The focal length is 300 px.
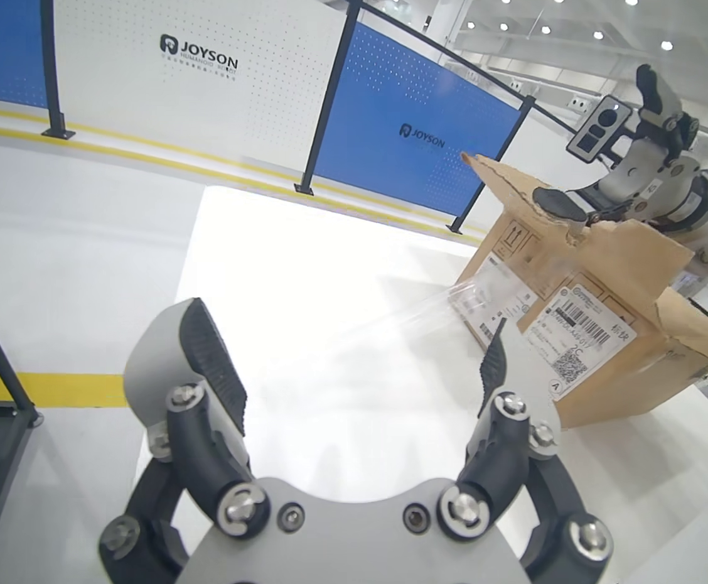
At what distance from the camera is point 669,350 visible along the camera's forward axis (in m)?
0.240

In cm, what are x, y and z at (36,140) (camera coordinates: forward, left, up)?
(153.2, 172.6, 82.6)

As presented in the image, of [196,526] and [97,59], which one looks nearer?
[196,526]

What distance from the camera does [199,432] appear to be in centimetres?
6.5

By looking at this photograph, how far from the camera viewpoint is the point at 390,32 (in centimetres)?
182.1

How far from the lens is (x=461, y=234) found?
2906 mm

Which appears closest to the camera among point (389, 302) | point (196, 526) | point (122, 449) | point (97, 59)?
point (196, 526)

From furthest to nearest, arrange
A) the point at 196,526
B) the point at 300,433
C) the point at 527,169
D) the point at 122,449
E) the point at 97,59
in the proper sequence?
the point at 527,169 > the point at 97,59 > the point at 122,449 > the point at 300,433 > the point at 196,526

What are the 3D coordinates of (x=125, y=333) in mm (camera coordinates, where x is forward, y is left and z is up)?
(886, 700, -127)

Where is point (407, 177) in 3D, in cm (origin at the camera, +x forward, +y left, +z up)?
(245.4, -43.3, 92.1)

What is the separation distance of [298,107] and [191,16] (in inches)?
27.47

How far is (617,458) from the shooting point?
0.327 metres

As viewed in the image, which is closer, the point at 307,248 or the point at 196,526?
the point at 196,526

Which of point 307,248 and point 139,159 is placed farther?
point 139,159

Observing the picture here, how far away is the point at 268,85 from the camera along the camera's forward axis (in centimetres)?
182.6

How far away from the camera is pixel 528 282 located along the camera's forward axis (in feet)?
1.167

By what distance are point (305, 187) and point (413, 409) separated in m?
2.212

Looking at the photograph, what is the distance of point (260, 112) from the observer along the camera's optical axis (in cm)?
191.0

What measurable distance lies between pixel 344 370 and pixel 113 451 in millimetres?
711

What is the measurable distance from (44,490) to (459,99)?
108.62 inches

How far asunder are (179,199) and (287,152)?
2.772 ft

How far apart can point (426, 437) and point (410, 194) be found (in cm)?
251.8

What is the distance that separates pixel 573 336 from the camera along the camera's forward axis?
300mm
